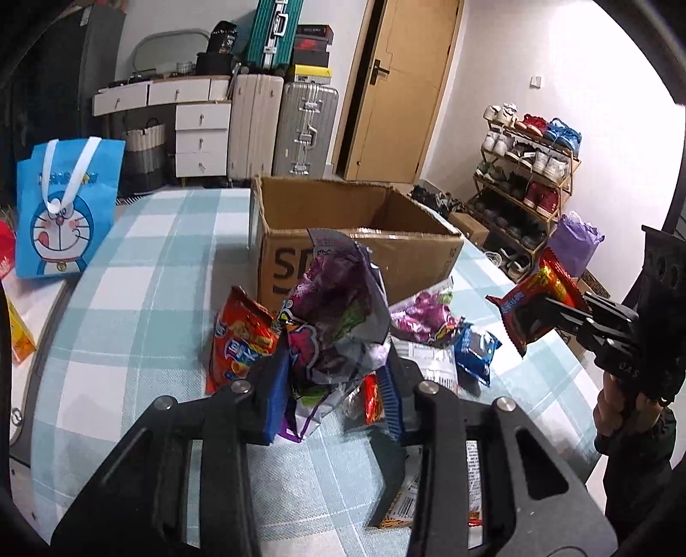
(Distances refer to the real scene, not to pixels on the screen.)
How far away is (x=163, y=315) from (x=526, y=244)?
6.725 feet

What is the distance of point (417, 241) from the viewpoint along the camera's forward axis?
0.906 feet

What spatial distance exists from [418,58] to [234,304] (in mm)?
2888

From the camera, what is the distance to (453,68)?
2072mm

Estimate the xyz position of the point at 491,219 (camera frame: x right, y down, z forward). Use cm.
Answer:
(124.0, -40.2, 181.4)

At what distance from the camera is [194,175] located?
1.760 metres

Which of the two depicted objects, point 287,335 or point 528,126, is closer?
point 287,335

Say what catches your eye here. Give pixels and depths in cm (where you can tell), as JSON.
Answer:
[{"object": "open cardboard box", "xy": [418, 259], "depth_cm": 29.3}, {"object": "small blue packet", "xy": [476, 351], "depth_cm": 27.9}, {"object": "orange-red packet", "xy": [240, 343], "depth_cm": 21.3}, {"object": "blue cartoon bag", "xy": [64, 210]}, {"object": "table", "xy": [142, 274], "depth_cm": 32.0}, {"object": "crumpled purple snack bag", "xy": [339, 326], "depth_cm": 10.2}]

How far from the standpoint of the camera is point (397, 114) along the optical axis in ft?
7.459

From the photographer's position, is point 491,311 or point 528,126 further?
point 528,126

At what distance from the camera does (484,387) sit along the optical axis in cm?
25.7

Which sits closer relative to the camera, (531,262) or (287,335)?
(287,335)

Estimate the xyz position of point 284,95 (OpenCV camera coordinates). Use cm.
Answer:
(-37.8, -127.6, 160.2)

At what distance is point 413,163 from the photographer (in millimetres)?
2716

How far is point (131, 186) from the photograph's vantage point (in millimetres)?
1590

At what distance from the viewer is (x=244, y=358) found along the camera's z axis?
0.209 metres

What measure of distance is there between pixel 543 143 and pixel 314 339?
211.8cm

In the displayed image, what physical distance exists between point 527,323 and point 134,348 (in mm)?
394
